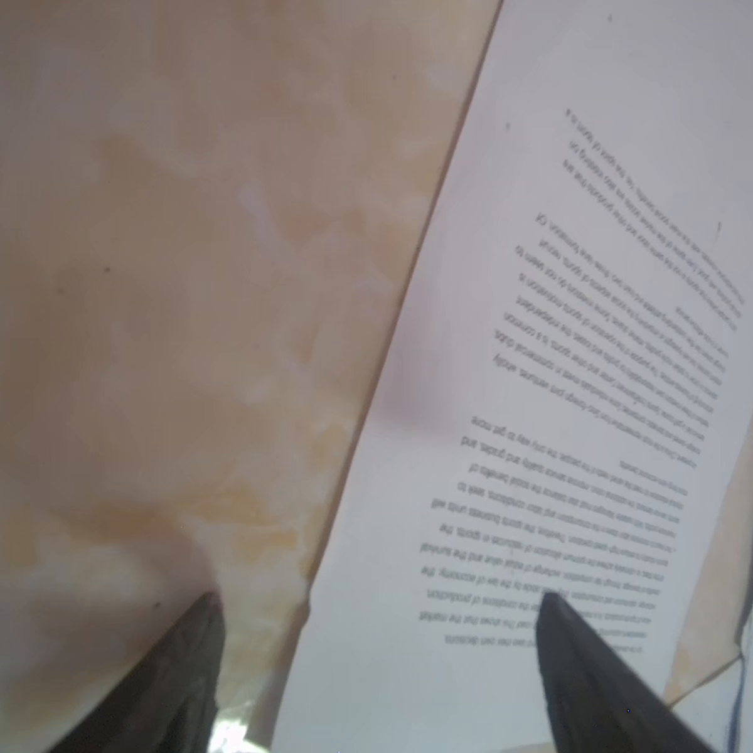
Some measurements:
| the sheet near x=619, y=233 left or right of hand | Right. |
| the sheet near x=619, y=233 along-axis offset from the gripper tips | 4 inches. |
